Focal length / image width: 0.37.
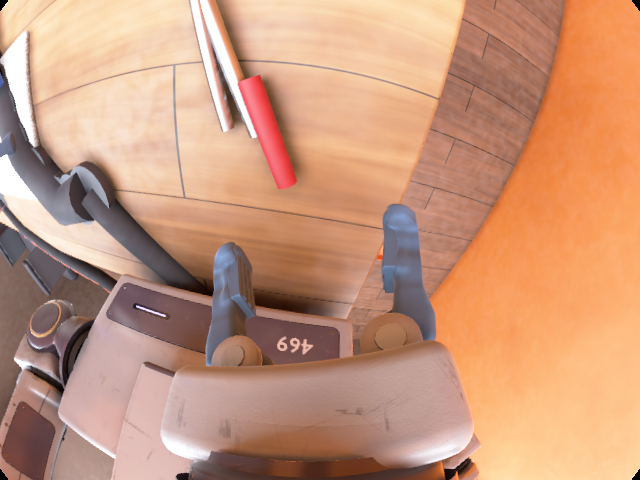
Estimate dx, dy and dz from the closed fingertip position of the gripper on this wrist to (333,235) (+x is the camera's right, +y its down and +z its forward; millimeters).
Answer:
(16, -4, 92)

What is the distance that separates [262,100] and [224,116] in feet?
0.102

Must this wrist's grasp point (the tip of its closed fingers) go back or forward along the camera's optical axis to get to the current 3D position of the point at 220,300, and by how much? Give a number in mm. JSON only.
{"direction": "back", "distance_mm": 31}

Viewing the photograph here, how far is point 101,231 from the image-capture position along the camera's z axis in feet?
0.754

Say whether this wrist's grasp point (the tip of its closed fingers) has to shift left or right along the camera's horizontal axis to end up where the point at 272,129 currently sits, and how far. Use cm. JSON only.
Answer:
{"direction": "left", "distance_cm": 2.6}

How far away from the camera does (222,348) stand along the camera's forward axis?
0.232 feet

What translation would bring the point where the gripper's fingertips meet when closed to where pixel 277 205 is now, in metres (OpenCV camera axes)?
(-0.032, -0.029, 0.074)

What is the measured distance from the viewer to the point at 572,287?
0.464 metres

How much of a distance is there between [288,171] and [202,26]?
118 millimetres

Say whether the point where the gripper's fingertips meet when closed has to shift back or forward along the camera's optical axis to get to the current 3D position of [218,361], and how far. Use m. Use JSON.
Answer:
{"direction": "back", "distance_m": 0.056}

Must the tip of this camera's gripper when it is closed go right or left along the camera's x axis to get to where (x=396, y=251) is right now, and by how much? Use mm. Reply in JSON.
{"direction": "right", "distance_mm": 34}

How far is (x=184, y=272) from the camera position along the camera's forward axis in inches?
10.26

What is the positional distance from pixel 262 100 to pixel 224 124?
0.112 ft

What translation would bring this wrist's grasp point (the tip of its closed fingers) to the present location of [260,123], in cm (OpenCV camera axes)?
(-3.3, -7.3, 1.1)

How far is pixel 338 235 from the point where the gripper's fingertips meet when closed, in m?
0.095

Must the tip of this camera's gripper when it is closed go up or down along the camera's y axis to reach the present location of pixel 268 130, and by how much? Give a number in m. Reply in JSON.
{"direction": "up", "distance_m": 0.069}

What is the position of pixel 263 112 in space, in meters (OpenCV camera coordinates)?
(-0.035, -0.079, 0.130)

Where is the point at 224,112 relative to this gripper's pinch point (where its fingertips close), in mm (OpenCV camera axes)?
(-60, -85, 12)

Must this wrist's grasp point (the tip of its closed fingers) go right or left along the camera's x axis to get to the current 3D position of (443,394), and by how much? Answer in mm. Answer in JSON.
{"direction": "right", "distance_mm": 27}

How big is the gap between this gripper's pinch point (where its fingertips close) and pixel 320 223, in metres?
0.086
